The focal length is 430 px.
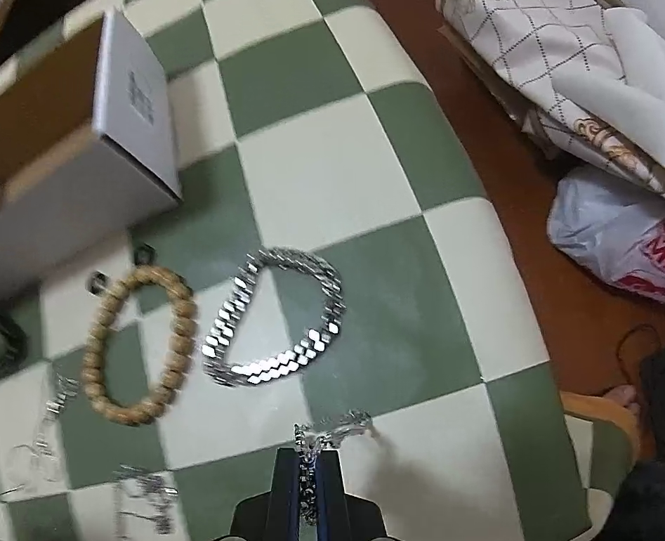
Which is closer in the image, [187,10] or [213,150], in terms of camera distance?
[213,150]

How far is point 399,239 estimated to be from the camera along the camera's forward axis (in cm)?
19.8

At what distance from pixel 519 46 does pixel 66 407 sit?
644 millimetres

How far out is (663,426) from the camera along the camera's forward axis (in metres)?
0.48

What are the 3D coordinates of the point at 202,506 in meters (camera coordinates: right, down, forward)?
(-0.061, 0.110, 0.176)

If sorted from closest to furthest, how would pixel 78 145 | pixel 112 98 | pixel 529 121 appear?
pixel 112 98
pixel 78 145
pixel 529 121

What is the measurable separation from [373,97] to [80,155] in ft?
0.50

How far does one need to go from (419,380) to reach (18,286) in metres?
0.26

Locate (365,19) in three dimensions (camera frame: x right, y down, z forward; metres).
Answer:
(0.023, -0.167, 0.250)

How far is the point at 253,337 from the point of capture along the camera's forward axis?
19.7 cm

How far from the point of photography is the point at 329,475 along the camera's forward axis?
10.0 centimetres

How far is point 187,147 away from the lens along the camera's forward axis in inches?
9.54

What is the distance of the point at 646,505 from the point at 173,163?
1.242 ft

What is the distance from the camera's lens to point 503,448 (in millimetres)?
160

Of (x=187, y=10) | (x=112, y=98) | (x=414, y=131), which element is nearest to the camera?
(x=112, y=98)

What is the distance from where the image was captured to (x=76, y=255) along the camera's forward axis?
237mm

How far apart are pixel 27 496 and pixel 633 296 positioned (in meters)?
0.77

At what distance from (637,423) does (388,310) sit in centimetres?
56.9

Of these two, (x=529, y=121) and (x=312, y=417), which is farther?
(x=529, y=121)

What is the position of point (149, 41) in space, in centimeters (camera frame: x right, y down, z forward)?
(-13.9, -19.1, 29.2)

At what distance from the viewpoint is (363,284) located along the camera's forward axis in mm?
194

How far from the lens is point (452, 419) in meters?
0.17

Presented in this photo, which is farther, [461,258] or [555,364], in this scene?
[555,364]
